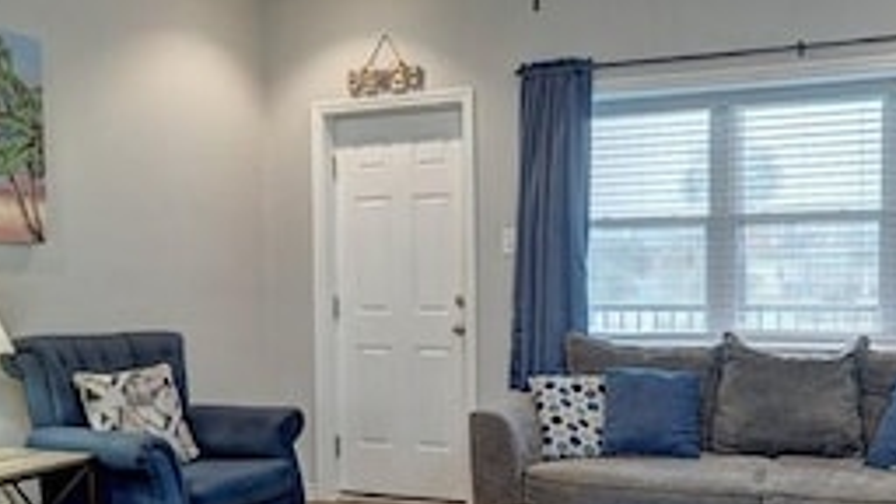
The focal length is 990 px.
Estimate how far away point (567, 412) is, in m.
4.01
